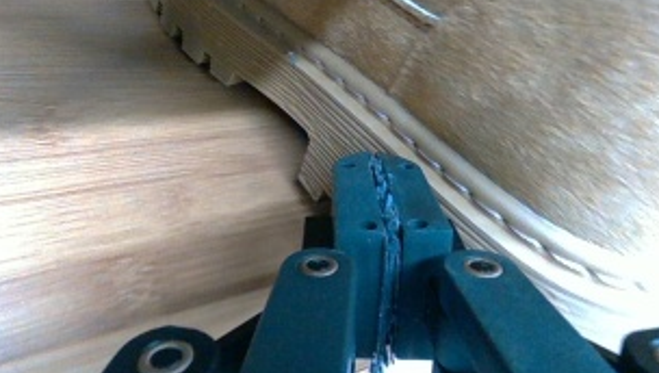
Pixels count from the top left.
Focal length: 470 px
Give the pixel coordinates of the boot. Format: JSON

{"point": [547, 72]}

